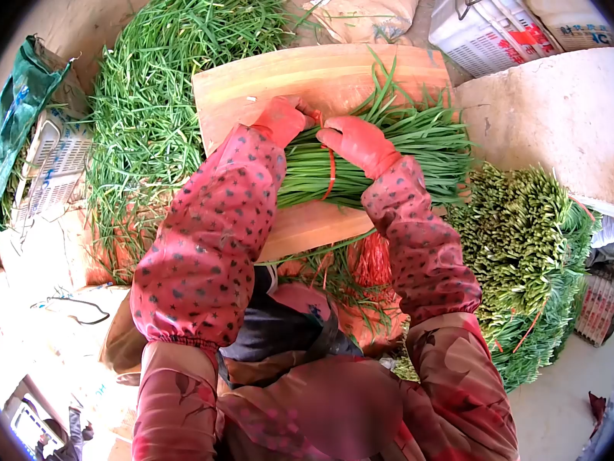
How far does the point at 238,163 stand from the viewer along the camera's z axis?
249 millimetres

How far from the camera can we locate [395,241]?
0.306 metres

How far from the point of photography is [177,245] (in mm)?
196

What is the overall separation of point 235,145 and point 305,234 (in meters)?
0.233

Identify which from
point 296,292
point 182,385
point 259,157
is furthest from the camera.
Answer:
point 296,292

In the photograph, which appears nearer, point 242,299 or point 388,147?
point 242,299

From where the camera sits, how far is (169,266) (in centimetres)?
19.6

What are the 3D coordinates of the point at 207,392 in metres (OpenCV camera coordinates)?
(-0.088, 0.140, 0.155)

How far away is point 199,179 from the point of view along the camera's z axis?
0.244 m

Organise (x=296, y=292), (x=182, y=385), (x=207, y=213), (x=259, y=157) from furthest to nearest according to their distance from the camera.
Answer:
1. (x=296, y=292)
2. (x=259, y=157)
3. (x=207, y=213)
4. (x=182, y=385)

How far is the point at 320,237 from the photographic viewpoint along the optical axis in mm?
444

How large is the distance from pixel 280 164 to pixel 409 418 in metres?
0.324

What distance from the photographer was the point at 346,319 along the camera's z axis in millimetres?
819

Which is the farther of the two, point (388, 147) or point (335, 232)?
point (335, 232)

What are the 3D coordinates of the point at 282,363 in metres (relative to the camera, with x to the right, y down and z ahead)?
(-0.040, 0.212, 0.334)

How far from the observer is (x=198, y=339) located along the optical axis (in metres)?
0.182

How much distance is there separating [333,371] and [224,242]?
0.647ft

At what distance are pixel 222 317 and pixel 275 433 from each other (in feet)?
0.454

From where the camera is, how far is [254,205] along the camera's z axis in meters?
0.259

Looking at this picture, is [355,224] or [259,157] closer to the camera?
[259,157]

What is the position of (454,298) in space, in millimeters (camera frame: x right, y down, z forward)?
(181, 84, 241)

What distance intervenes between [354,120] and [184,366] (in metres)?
0.349

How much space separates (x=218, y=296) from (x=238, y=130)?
17.6cm
